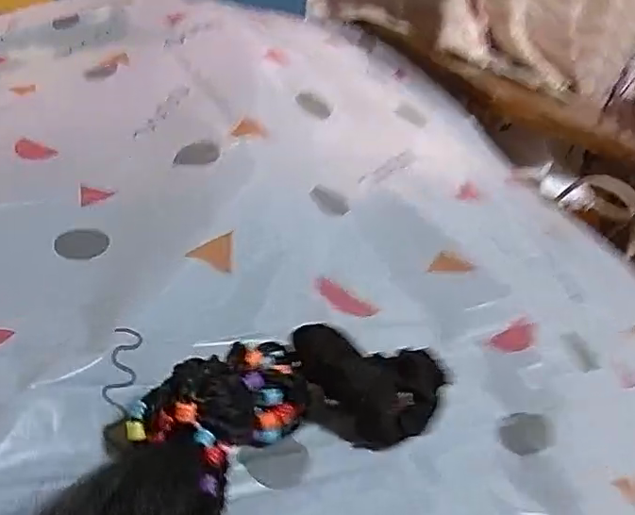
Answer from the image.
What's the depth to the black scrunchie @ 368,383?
That's 23.7 centimeters.
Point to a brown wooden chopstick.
I can't see the brown wooden chopstick here.
